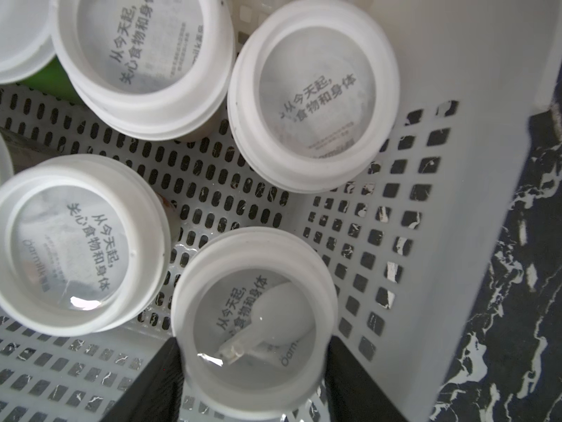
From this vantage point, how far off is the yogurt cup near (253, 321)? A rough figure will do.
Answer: The camera is 0.10 m from the yogurt cup near (253, 321).
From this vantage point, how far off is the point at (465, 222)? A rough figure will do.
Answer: The camera is 0.09 m from the point at (465, 222).
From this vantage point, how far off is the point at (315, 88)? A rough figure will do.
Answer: The camera is 0.10 m from the point at (315, 88).
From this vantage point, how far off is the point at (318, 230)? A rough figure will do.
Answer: The camera is 0.15 m from the point at (318, 230).
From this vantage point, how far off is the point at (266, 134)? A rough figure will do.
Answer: The camera is 0.10 m from the point at (266, 134).
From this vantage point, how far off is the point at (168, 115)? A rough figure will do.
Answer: The camera is 0.09 m from the point at (168, 115).
